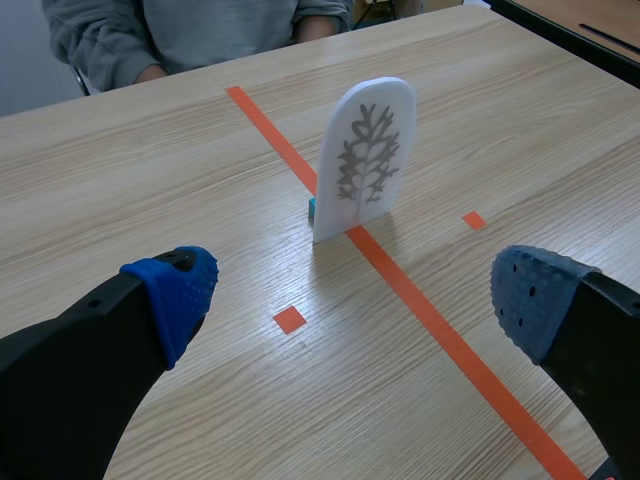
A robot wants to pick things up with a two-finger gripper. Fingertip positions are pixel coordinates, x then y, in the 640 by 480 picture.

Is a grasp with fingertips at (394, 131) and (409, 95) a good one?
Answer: No

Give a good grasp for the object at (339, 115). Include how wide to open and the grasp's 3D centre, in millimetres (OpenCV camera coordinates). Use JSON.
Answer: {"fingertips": [[316, 131], [423, 111]], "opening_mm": 84, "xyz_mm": [34, -90, 277]}

